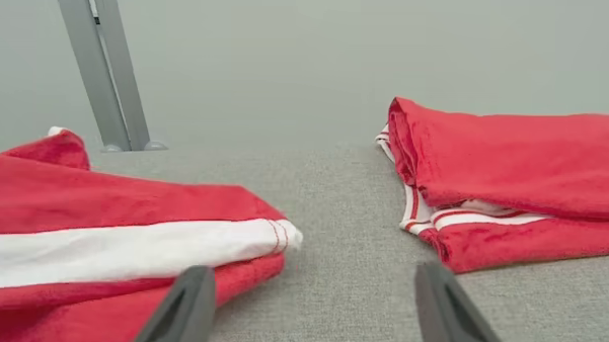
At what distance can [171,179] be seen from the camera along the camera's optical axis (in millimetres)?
390

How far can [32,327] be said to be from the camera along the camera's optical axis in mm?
199

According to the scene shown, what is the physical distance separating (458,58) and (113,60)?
19.58 inches

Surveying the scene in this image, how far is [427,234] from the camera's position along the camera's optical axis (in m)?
0.291

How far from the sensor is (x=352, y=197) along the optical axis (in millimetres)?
350

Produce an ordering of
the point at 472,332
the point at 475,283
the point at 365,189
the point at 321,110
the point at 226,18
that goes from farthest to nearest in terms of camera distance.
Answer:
1. the point at 321,110
2. the point at 226,18
3. the point at 365,189
4. the point at 475,283
5. the point at 472,332

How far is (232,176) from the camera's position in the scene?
1.277 feet

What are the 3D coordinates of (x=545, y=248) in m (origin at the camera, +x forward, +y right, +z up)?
(0.279, 0.136, -0.044)

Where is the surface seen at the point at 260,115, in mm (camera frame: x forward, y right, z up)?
(785, -67, 83)

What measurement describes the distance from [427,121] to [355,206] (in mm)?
100

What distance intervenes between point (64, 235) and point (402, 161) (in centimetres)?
24.0

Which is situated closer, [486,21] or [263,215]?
[263,215]

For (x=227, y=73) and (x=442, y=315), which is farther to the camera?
(x=227, y=73)

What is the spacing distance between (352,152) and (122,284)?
25.4 cm

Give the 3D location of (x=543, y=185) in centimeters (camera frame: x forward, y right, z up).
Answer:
(31.3, 14.8, -1.0)

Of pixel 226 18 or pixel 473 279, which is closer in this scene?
pixel 473 279

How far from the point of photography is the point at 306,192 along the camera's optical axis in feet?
1.173

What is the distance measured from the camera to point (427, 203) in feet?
1.006

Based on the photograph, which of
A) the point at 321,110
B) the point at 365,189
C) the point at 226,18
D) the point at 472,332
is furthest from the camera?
the point at 321,110

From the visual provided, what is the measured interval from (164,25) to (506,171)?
54.5 centimetres

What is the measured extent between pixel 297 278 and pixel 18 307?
13.6 cm

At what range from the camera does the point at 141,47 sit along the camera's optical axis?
733 mm

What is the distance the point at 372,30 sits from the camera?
0.732 meters
